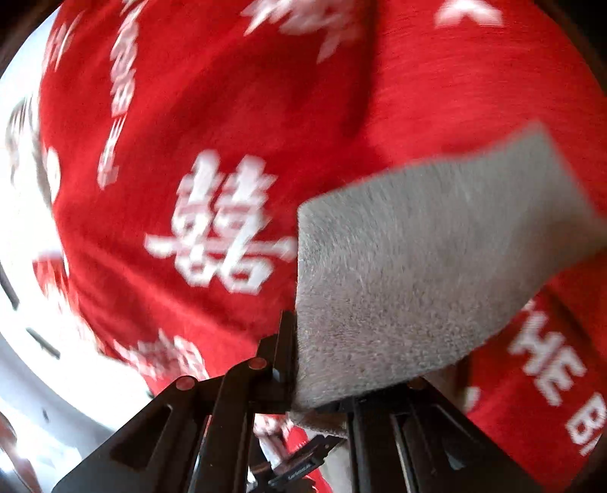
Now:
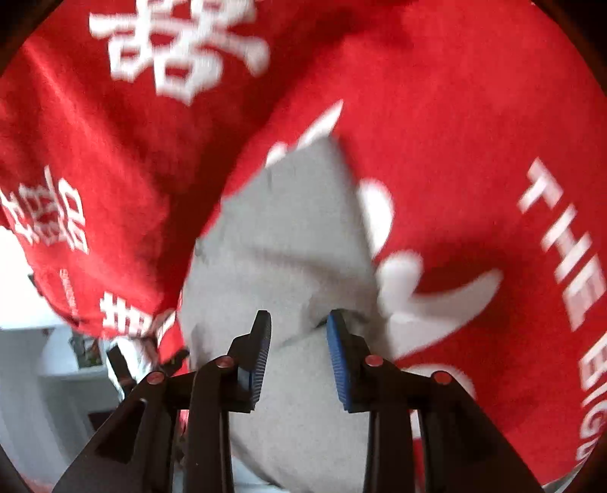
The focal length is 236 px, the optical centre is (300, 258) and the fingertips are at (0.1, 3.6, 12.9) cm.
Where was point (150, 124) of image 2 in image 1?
[238, 310]
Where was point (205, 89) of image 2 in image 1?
[264, 280]
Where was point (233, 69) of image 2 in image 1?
[279, 263]
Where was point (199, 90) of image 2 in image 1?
[260, 282]
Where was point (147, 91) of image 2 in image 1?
[221, 290]
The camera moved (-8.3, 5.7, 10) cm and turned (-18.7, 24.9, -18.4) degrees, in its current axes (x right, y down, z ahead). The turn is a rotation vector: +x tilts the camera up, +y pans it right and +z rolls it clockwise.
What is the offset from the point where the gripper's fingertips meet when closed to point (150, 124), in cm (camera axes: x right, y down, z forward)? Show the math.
Same point in image 1: (238, 310)
Lens distortion: too large to triangulate
Estimated depth ~ 17.6 cm
Right of the camera ~ -15.4 cm
Down from the camera ~ -13.8 cm
From the fingertips = (right, down, depth) - fingertips = (-15.4, -13.8, 17.6) - (0.1, 3.6, 12.9) = (-15.5, -17.4, 4.7) cm
Between the fingers? no
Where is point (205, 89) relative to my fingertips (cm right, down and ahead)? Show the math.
Same point in image 1: (264, 280)
Lens distortion: too large to triangulate
Estimated depth ~ 16.4 cm
Right of the camera ~ -8.8 cm
Down from the camera ~ -15.7 cm
From the fingertips = (right, down, depth) - fingertips = (-8.8, -15.7, 16.4) - (0.1, 3.6, 12.9) = (-8.9, -19.3, 3.5) cm
Between the fingers? no
